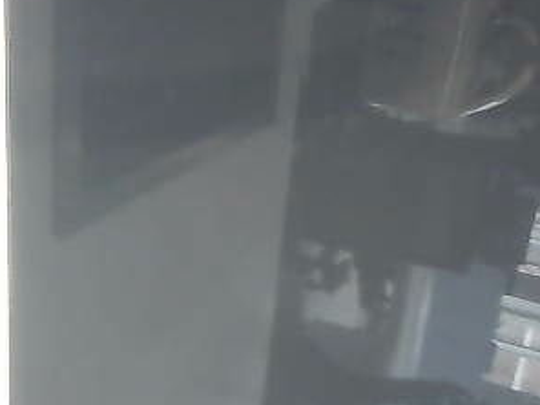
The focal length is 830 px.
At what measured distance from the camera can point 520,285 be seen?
34.1 cm

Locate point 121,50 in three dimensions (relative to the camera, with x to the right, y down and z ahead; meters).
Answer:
(-0.063, -0.065, 0.367)

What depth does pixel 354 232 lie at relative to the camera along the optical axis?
358mm

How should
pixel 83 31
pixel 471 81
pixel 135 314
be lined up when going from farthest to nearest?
1. pixel 135 314
2. pixel 83 31
3. pixel 471 81

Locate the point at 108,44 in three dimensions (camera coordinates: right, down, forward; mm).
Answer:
(-69, -68, 368)

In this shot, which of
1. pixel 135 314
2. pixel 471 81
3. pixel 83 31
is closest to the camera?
pixel 471 81

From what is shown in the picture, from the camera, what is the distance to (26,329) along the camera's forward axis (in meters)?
0.44

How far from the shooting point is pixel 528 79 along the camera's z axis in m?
0.31

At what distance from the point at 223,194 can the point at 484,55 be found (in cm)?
13.1

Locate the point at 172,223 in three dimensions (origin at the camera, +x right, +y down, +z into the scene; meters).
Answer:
(-0.045, 0.010, 0.388)

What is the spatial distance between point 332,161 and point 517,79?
8.4 centimetres

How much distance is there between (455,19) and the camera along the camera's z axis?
311 millimetres

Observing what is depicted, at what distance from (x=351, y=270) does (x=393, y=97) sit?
0.267 feet

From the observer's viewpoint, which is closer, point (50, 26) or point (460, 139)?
point (460, 139)

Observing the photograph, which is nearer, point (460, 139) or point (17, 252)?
point (460, 139)

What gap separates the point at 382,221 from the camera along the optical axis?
35.2 cm

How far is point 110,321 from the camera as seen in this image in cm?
42.0

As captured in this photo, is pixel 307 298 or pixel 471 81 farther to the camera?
pixel 307 298

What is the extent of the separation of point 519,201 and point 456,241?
3.2cm

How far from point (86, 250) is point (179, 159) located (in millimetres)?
73

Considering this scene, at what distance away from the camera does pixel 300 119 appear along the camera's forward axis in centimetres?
34.9

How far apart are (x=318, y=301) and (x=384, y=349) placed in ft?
0.12

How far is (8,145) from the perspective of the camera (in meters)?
0.40
